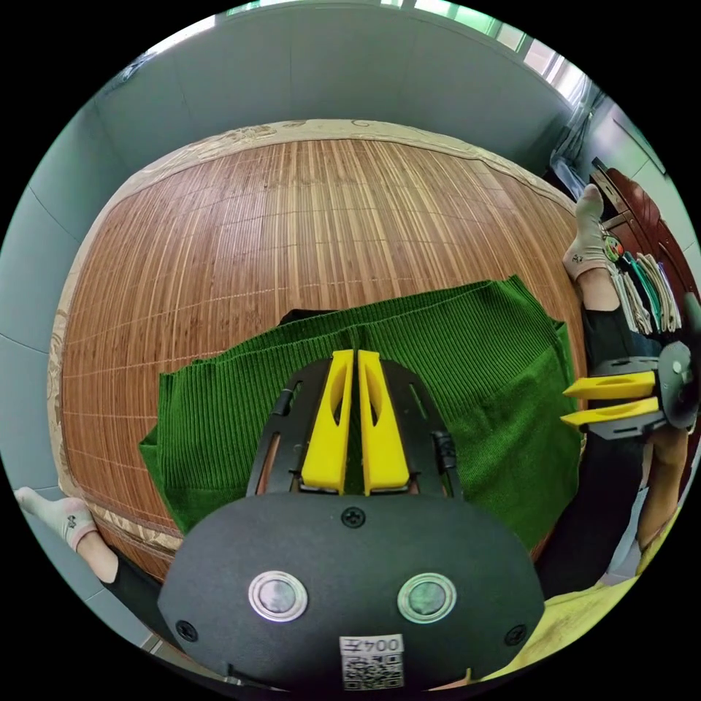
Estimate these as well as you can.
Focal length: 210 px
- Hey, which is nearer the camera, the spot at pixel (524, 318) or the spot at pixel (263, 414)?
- the spot at pixel (263, 414)
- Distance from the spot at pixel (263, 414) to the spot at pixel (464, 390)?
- about 19.0 cm
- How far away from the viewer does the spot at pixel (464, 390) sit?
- about 18.6 cm
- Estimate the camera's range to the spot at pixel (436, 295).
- about 21.4 cm
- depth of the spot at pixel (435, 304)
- about 21.0 cm
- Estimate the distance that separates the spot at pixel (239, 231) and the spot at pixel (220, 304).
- about 10.9 cm
